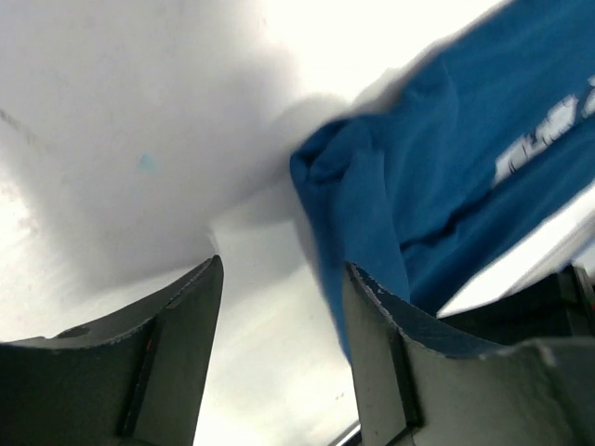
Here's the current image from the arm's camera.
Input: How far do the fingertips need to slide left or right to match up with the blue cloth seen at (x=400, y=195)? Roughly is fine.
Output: right by 6 cm
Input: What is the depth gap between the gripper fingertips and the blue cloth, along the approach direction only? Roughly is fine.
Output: 5 cm
